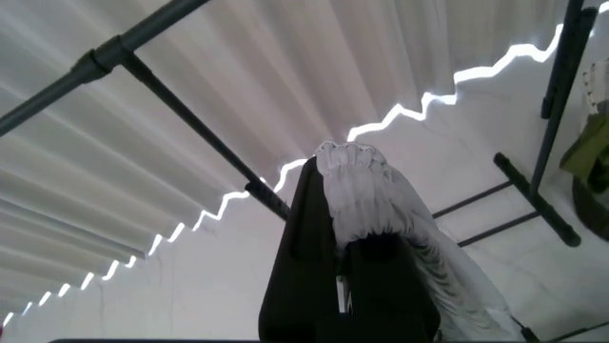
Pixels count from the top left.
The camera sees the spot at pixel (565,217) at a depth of 41.2 inches.
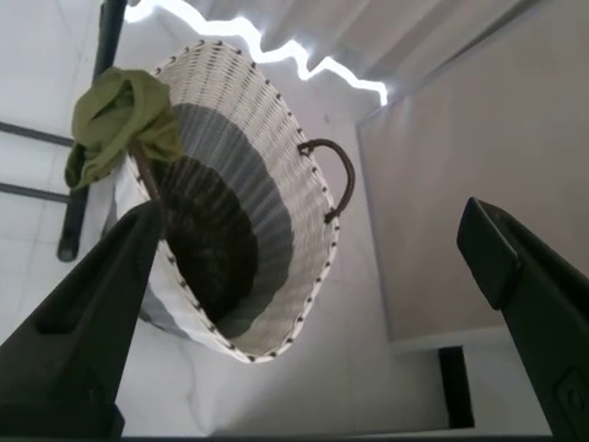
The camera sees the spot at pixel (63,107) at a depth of 36.8 inches.
